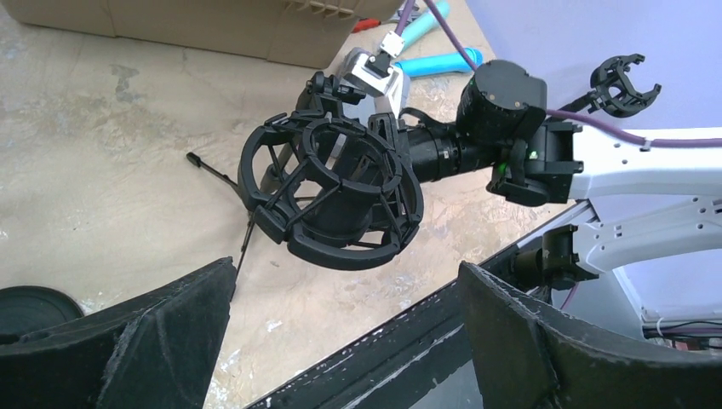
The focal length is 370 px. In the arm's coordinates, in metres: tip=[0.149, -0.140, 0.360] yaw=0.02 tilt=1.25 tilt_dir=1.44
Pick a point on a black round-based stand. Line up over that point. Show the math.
Black round-based stand: pixel (36, 307)
Going straight down, the gripper lands at: (242, 323)
Gap right in the image ~ -0.200 m
Gap up in the image ~ 0.008 m
Image right, in the arm's axes = (cos(yaw), sin(yaw)) = (cos(0.02), sin(0.02)) = (1.000, 0.020)
Image up, in the arm's axes = (-sin(yaw), cos(yaw)) = (-0.020, 1.000)
Move = gap right * image right + gap up * image up = -0.200 * (1.000, 0.020) + 0.008 * (-0.020, 1.000) = (-0.200, 0.004) m
New position = tip + move = (0.149, -0.140) + (-0.200, 0.004) = (-0.051, -0.136) m
Distance to move = sqrt((-0.200)**2 + 0.004**2) = 0.200 m
Lined up before moving (within 0.02 m)? 0.200 >= 0.02, so no
